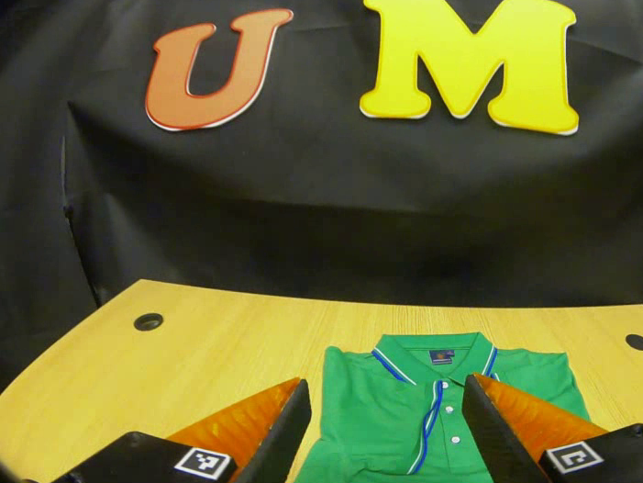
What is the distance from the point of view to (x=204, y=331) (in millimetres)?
423

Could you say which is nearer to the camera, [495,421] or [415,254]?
[495,421]

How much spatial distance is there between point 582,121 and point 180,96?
26.14 inches

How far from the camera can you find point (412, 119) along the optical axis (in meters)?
0.371

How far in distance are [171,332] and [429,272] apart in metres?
0.443

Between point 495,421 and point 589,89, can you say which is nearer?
point 495,421

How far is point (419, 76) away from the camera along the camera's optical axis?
1.128 feet

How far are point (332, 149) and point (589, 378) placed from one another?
0.535 metres

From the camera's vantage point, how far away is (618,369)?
0.743 ft

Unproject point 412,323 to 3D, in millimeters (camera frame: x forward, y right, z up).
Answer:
(433, 142, -148)

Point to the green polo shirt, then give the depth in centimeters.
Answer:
(399,453), 20.6 centimeters

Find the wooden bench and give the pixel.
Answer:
(97, 379)

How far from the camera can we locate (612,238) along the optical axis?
343 millimetres

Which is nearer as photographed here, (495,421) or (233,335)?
(495,421)

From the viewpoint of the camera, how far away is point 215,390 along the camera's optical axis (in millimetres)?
299

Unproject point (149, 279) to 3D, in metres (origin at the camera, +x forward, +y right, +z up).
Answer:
(0.577, -0.394, -0.080)

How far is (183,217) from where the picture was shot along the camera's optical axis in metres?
0.501

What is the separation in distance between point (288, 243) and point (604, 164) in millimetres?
565

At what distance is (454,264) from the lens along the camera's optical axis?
0.438 meters
